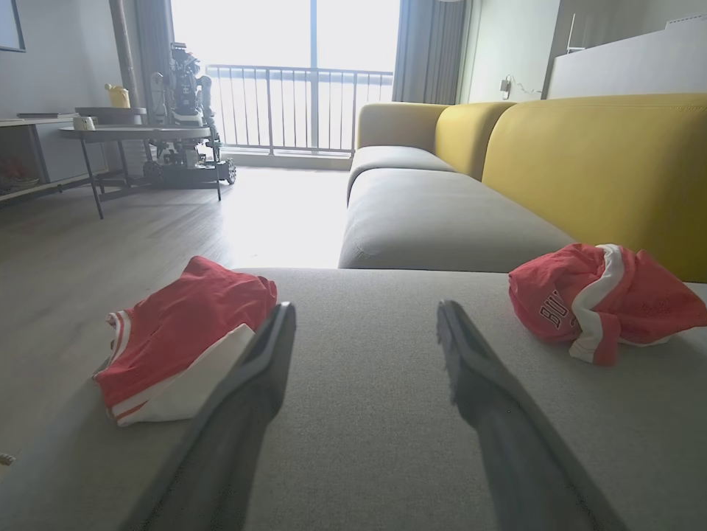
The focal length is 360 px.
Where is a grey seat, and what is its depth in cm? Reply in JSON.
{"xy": [443, 226], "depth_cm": 83.5}
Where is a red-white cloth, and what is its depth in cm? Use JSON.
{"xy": [597, 296], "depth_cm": 34.4}
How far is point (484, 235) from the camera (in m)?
0.795
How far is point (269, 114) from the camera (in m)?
3.858
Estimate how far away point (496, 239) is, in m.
0.782
